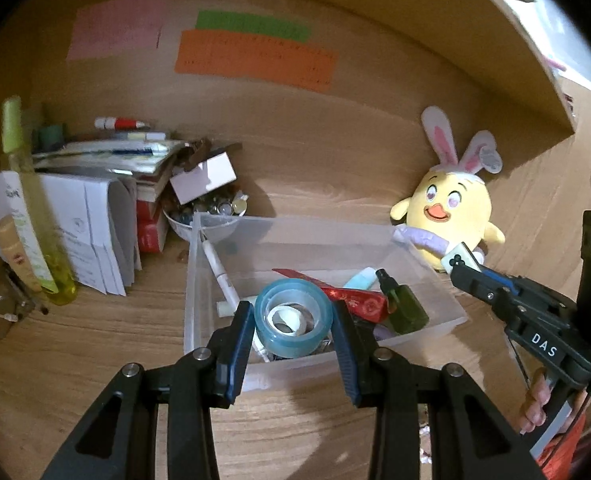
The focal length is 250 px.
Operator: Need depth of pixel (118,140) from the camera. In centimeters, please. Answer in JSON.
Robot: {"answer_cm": 18.7}
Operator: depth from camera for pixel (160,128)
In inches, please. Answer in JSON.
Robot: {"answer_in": 10.5}
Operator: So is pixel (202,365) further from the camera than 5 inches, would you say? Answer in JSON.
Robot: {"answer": false}
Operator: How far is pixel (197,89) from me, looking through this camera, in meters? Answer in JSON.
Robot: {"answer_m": 0.252}
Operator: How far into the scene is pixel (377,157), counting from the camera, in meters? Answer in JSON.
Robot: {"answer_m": 0.377}
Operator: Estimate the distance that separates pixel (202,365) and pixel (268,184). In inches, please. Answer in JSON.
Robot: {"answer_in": 12.6}
